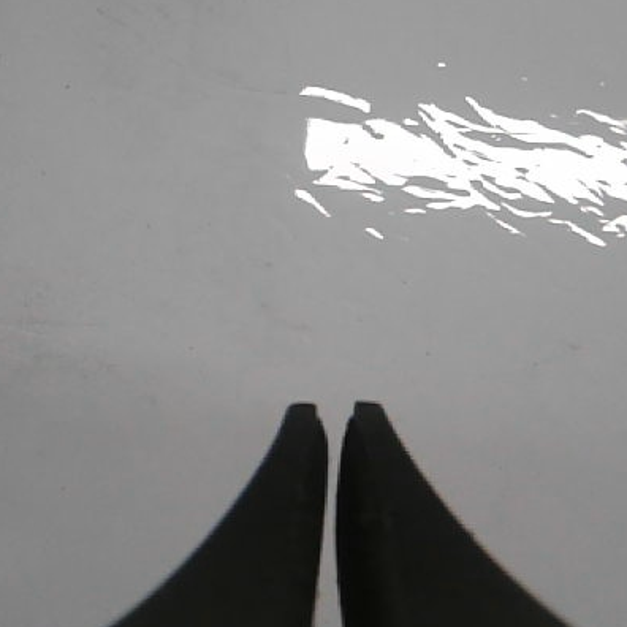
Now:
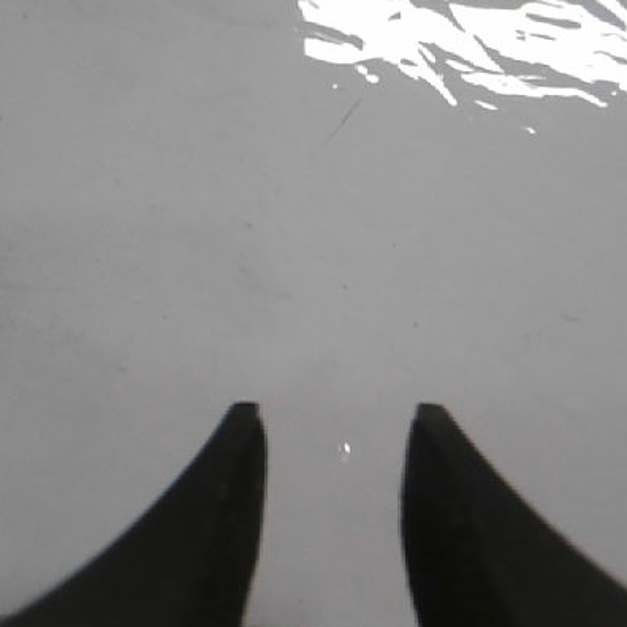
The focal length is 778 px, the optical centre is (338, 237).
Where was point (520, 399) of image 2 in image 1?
[530, 423]
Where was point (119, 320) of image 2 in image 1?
[148, 351]
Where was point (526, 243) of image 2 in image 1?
[526, 277]
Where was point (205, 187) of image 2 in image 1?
[227, 230]
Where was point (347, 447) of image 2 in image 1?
hidden
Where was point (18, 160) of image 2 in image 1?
[58, 209]
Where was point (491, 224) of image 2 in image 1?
[493, 260]
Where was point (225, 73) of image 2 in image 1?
[246, 132]
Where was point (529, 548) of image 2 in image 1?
on the gripper
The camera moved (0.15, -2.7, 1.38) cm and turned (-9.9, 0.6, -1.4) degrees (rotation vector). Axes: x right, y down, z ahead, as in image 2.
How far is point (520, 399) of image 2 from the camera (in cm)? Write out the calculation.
In image 1: (530, 423)
Lens distortion: small
Corrected for the turn = (530, 423) rotated by (9.9, -0.6, 1.4) degrees = (514, 289)
Disparity in y = 289 - 399 = -110 px
Pixels from centre = 289 - 237 = 52 px
Depth = (focal length × move down - pixels from centre × move ahead) / disparity = (778 × (-2.7) - 52 × 1.38) / (-110) = (-2100.6 - 71.76) / (-110) = -2172.36 / (-110) = 19.7 cm
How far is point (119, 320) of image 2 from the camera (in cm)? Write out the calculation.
In image 1: (148, 351)
Lens distortion: small
Corrected for the turn = (148, 351) rotated by (9.9, -0.6, 1.4) degrees = (140, 211)
Disparity in y = 211 - 320 = -109 px
Pixels from centre = 211 - 237 = -26 px
Depth = (focal length × move down - pixels from centre × move ahead) / disparity = (778 × (-2.7) - (-26) × 1.38) / (-109) = (-2100.6 - (-35.88)) / (-109) = -2064.72 / (-109) = 18.9 cm
